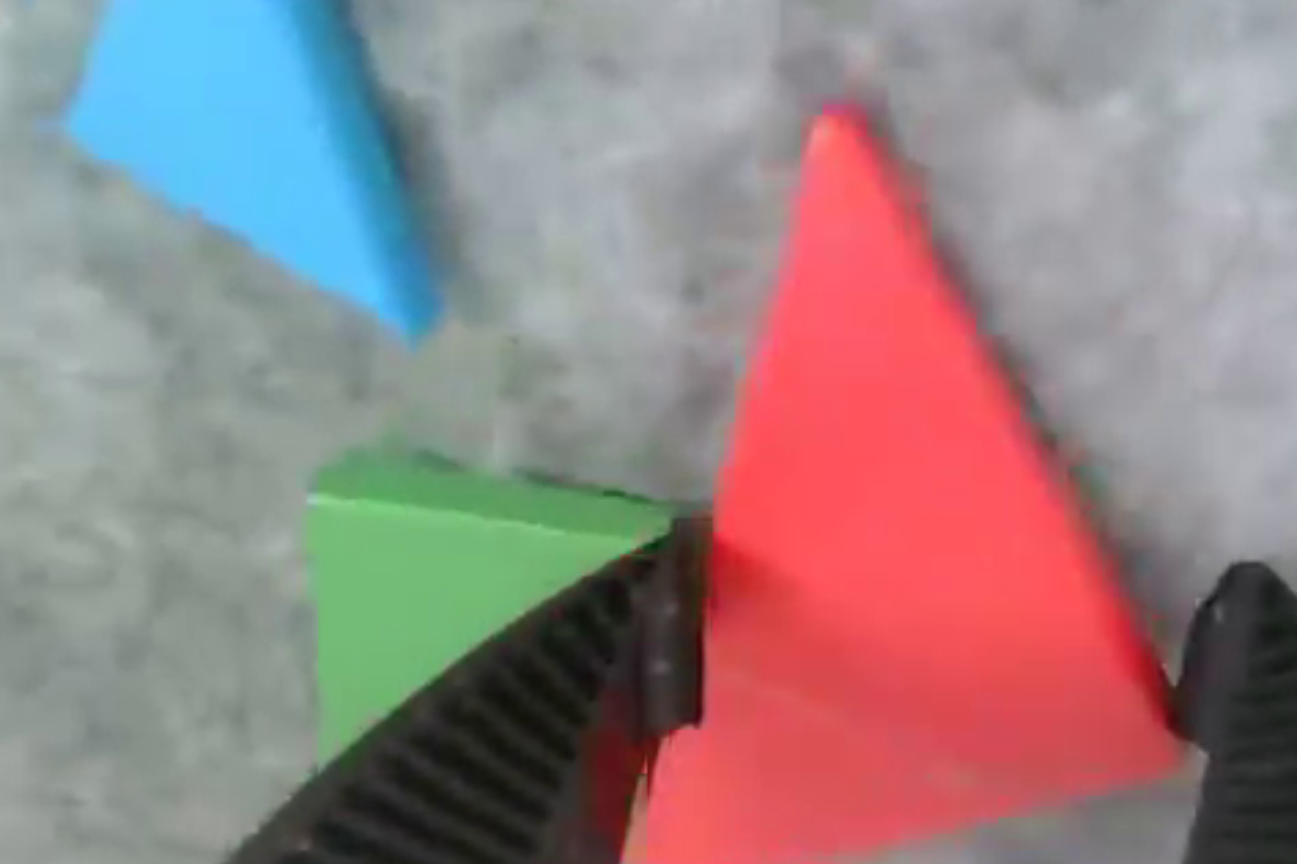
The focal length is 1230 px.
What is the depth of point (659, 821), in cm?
14.0
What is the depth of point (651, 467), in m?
0.128
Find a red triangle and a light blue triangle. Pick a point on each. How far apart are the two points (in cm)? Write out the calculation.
Red triangle: pixel (895, 517), depth ~ 11.6 cm
Light blue triangle: pixel (239, 61), depth ~ 10.5 cm
Offset across the image ~ 6.9 cm
Depth offset = 11.6 - 10.5 = 1.1 cm
Total distance = sqrt(offset across the image**2 + depth offset**2) = sqrt(6.9**2 + 1.1**2) = 7.0 cm
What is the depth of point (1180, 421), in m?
0.118
